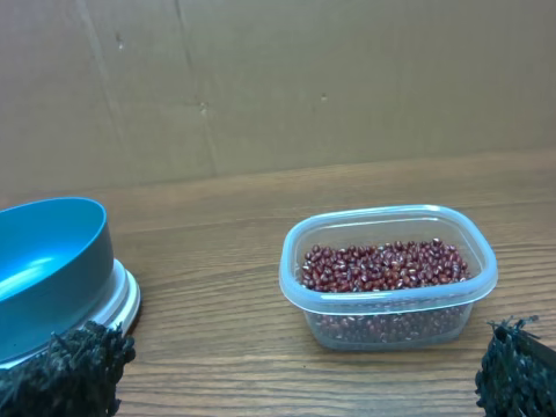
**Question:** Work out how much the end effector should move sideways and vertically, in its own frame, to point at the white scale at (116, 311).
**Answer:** Left by 17.1 cm and down by 15.1 cm

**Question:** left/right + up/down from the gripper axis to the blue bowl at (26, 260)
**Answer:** Left by 28.0 cm and down by 13.0 cm

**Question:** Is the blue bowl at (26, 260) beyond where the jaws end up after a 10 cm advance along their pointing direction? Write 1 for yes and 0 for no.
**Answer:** 1

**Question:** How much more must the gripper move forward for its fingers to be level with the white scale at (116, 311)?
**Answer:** 19.0 cm

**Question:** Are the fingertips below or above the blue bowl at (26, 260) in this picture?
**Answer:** Below

